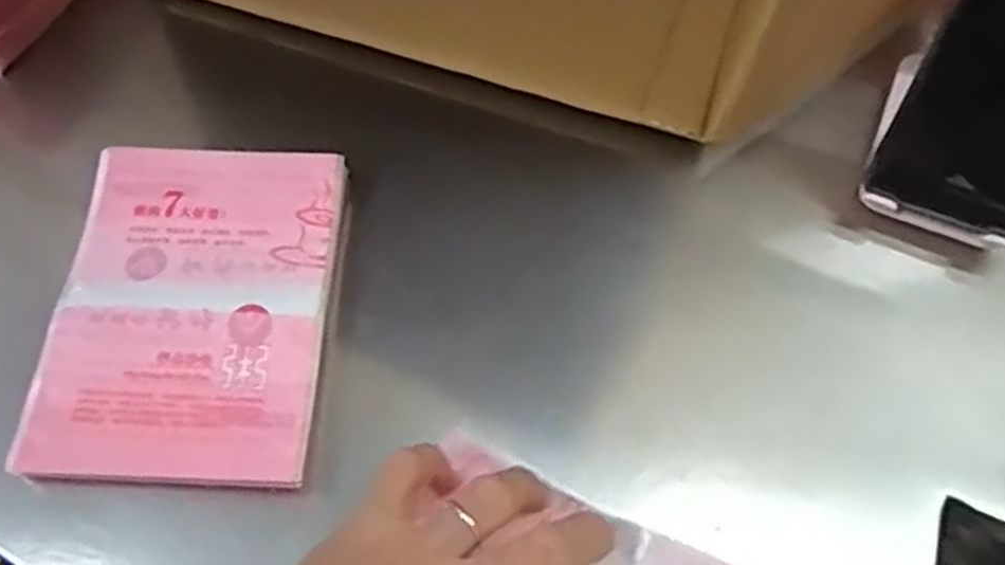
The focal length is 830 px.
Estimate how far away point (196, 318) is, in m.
0.374
